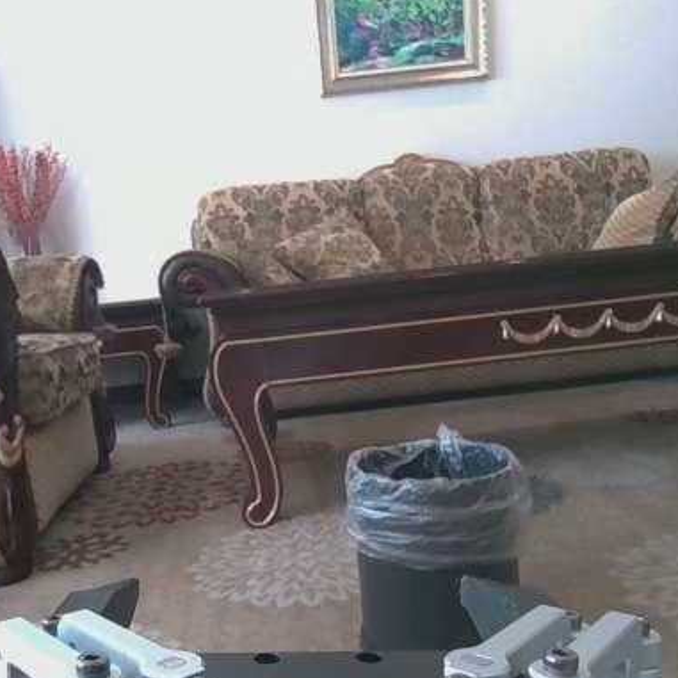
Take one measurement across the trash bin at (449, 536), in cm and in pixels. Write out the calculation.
True size: about 20.0 cm
Edges: (357, 541), (519, 534)
Size in the image = sqrt((519 - 357)^2 + (541 - 534)^2) = 162 px
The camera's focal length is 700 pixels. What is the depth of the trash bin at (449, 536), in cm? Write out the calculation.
Distance = focal length * true size / size in the image = 700 * 20.0 / 162 = 86.4 cm
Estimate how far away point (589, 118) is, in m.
3.34
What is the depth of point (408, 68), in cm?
328.3
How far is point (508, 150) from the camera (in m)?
3.37
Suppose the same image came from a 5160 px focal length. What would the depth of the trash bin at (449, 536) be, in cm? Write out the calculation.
Distance = focal length * true size / size in the image = 5160 * 20.0 / 162 = 637.0 cm
